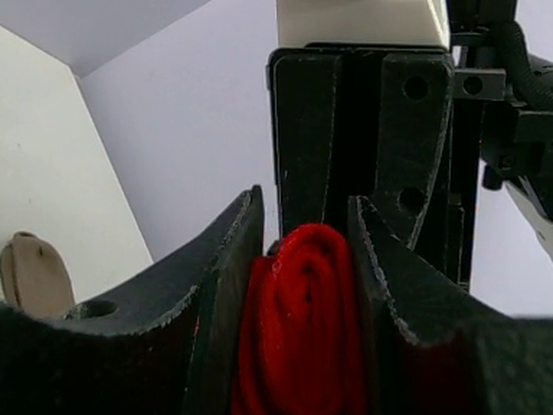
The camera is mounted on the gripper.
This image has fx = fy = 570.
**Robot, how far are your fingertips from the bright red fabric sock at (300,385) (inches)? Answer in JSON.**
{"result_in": 2.3}

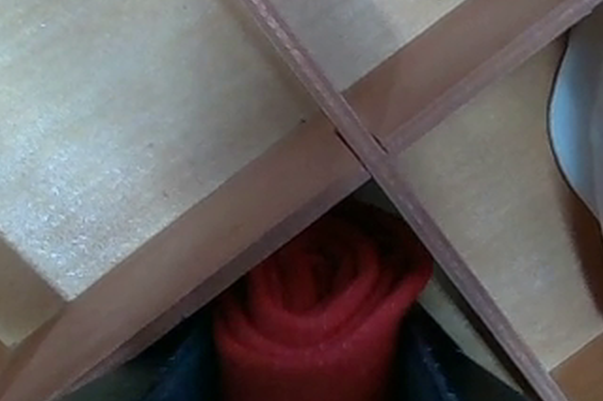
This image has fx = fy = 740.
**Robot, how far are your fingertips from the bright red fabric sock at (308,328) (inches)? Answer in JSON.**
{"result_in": 1.3}

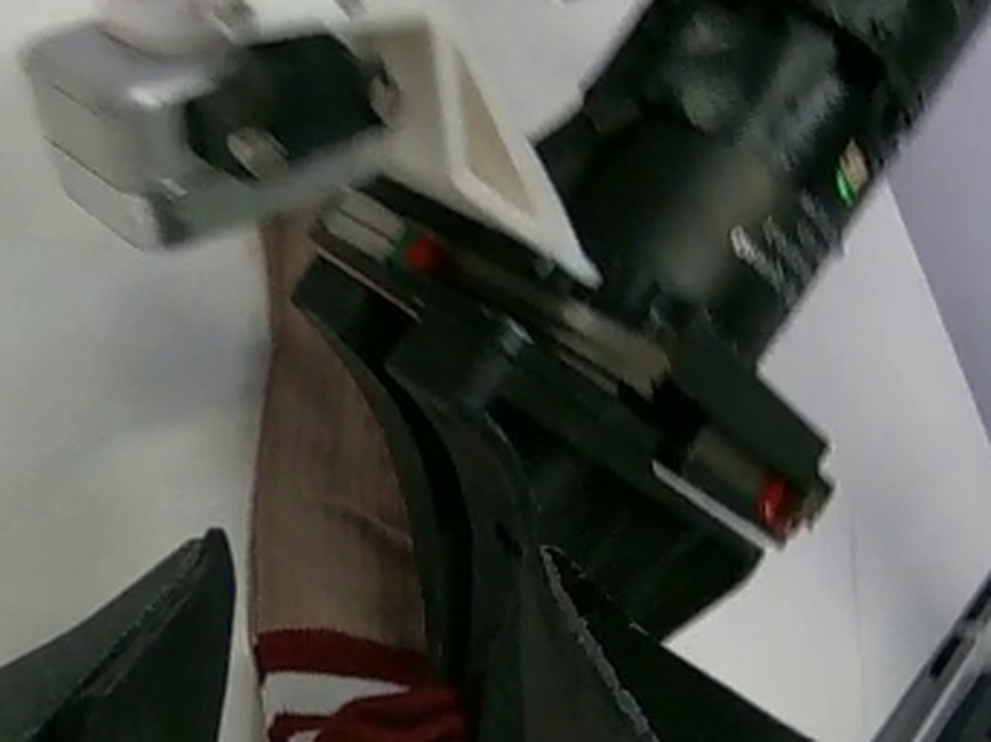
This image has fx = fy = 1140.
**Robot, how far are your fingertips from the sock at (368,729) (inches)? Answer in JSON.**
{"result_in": 3.8}

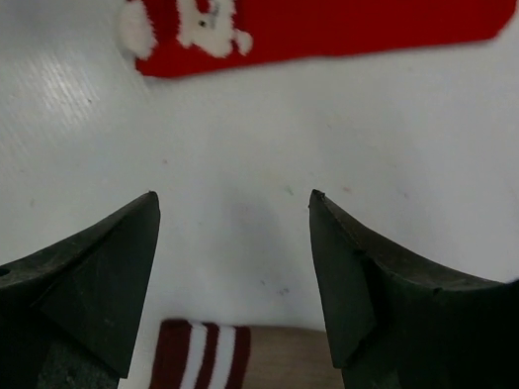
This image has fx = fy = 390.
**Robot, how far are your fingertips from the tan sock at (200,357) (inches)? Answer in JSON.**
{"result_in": 5.9}

